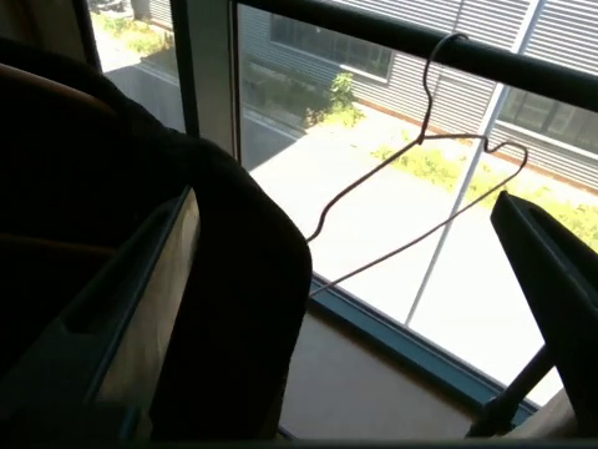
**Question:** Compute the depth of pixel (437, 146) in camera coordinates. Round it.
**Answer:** Pixel (437, 146) sits 39 in from the camera.

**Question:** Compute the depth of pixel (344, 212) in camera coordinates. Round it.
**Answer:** Pixel (344, 212) sits 53 in from the camera.

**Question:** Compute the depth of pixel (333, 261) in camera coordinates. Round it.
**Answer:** Pixel (333, 261) sits 59 in from the camera.

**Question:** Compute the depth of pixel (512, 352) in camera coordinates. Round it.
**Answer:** Pixel (512, 352) sits 48 in from the camera.

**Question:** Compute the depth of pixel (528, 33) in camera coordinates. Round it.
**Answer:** Pixel (528, 33) sits 29 in from the camera.

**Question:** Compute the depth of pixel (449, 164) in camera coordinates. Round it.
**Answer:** Pixel (449, 164) sits 40 in from the camera.

